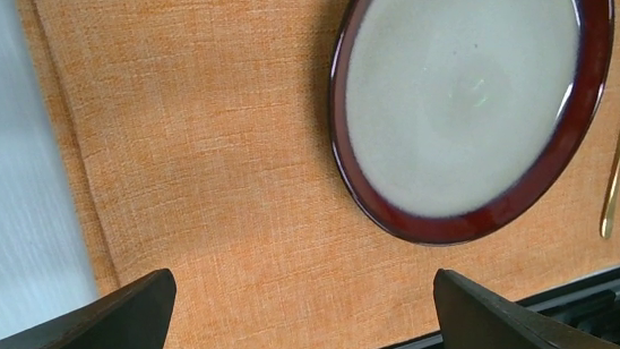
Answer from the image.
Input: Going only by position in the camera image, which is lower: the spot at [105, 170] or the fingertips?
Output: In the camera image, the fingertips appear lower than the spot at [105, 170].
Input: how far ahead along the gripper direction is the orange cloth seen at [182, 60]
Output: I'd say 11.2 centimeters.
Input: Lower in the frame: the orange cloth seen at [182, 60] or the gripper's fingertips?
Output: The gripper's fingertips are lower in the frame.
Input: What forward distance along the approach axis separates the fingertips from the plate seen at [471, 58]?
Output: 16.0 centimeters more.
